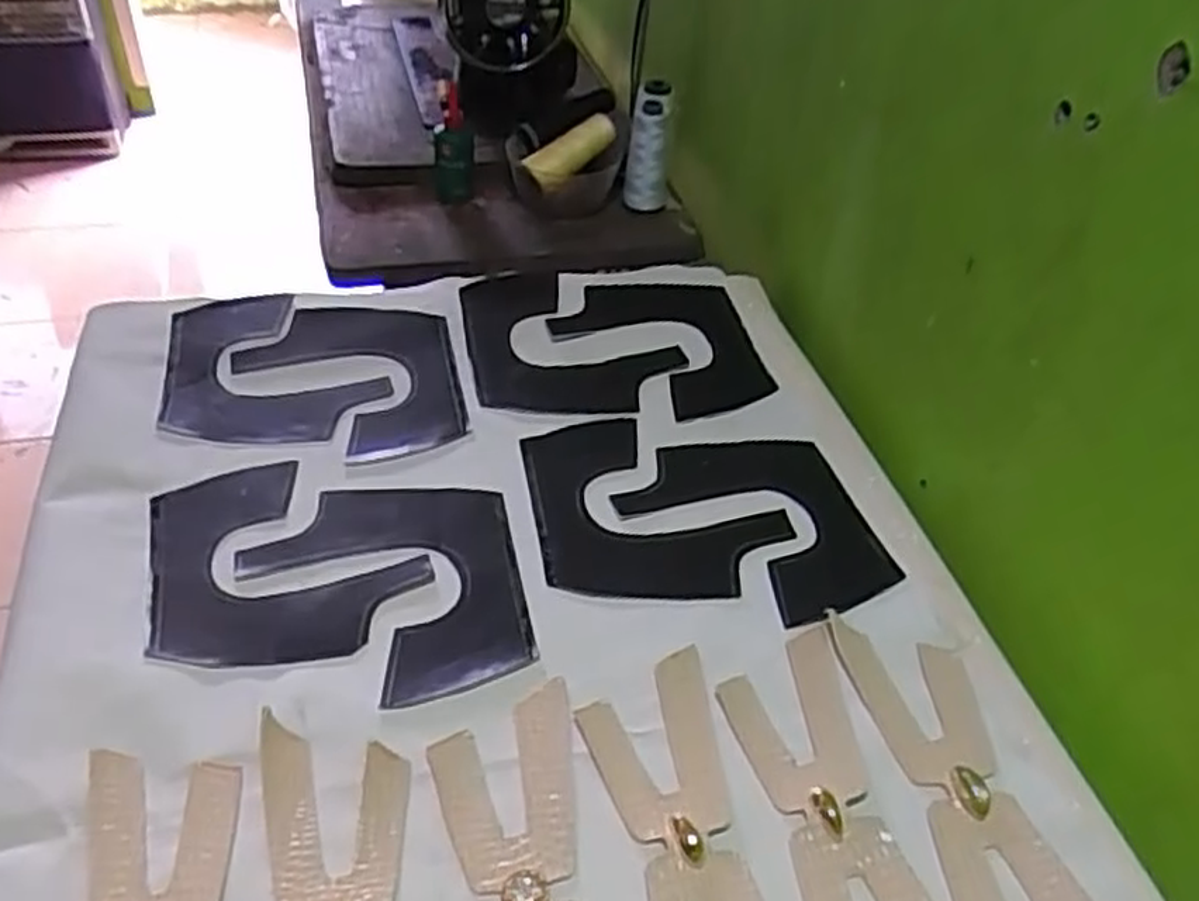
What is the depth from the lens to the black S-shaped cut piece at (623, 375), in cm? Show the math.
Edges: (466, 342), (759, 357)
Real span across the line of sight ≈ 26.2 cm
Apparent span = √((759 − 466)² + (357 − 342)²) = 293 px
Focal length ≈ 950 px
Distance from the camera = focal length × real span / apparent span = 950 × 26.2 / 293 = 84.9 cm
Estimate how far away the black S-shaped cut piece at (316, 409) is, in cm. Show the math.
Edges: (166, 361), (463, 398)
Real span across the line of sight ≈ 25.2 cm
Apparent span = √((463 − 166)² + (398 − 361)²) = 299 px
Distance from the camera = focal length × real span / apparent span = 950 × 25.2 / 299 = 80.1 cm
